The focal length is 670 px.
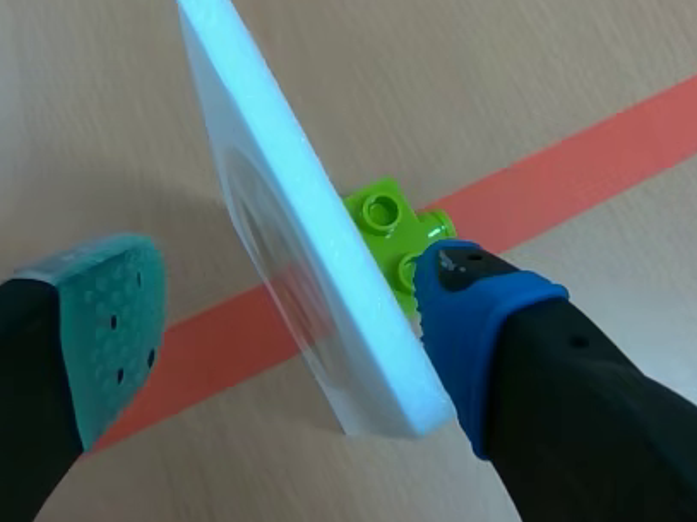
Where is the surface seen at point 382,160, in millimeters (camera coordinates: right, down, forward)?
(10, -28, 186)

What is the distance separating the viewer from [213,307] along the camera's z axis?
17.6 centimetres

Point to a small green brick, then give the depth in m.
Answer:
(386, 214), 0.171 m

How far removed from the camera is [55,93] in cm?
18.6

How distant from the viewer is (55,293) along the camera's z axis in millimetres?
110

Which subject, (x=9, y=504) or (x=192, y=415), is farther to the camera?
(x=192, y=415)

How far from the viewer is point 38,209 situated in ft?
0.59

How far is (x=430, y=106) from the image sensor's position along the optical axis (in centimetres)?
19.0

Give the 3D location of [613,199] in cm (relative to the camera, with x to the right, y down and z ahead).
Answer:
(7.5, -1.7, 18.8)

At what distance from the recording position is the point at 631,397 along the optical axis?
8.5 centimetres

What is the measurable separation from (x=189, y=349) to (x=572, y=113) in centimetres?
12.6

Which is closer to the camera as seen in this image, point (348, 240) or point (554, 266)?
point (348, 240)

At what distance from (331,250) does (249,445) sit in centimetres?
9.7

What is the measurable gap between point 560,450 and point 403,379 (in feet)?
0.09

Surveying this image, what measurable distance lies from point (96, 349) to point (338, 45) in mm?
115

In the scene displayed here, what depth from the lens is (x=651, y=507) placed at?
75 millimetres

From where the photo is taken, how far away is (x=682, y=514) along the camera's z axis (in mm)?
70
